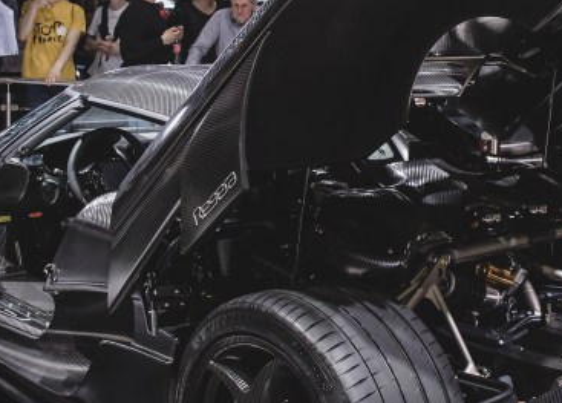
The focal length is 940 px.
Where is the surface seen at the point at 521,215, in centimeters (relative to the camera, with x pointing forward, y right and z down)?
(301, 79, 5)

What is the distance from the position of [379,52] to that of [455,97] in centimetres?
122

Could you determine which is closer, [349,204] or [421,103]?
[349,204]

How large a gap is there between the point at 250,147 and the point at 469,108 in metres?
1.27

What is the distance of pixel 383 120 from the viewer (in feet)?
7.79

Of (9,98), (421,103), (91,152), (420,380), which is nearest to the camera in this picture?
(420,380)

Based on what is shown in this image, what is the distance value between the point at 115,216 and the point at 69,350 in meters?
0.72

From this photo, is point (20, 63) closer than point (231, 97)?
No

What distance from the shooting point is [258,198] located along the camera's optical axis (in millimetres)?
3000

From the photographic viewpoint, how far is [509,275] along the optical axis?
9.50 feet

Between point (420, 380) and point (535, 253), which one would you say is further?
point (535, 253)

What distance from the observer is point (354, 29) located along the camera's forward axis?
87.2 inches

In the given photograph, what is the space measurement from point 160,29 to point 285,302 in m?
5.30

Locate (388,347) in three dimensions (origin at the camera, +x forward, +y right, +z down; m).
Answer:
(2.31, 0.26, 0.35)

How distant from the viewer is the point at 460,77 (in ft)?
10.7

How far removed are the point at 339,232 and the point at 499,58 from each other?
86cm

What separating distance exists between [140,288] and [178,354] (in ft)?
0.89

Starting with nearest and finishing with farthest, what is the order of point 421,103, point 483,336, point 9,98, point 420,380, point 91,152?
1. point 420,380
2. point 483,336
3. point 421,103
4. point 91,152
5. point 9,98

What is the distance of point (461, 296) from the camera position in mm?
2959

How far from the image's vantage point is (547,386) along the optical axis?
2.61 meters

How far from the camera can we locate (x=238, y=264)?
301 centimetres

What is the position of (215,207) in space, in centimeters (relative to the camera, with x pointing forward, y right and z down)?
(252, -17, 1)

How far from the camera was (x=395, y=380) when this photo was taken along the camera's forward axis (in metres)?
2.26
